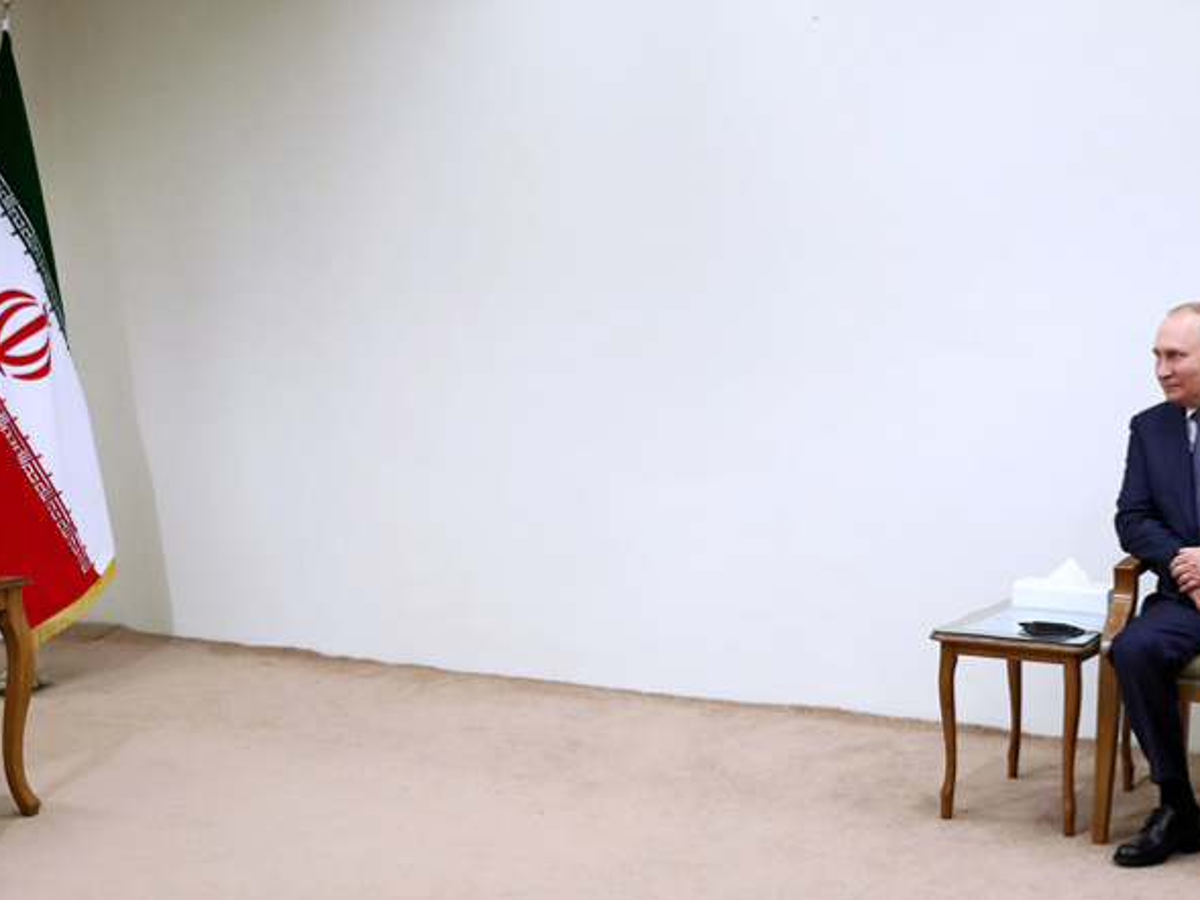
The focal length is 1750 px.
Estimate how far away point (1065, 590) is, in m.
4.309
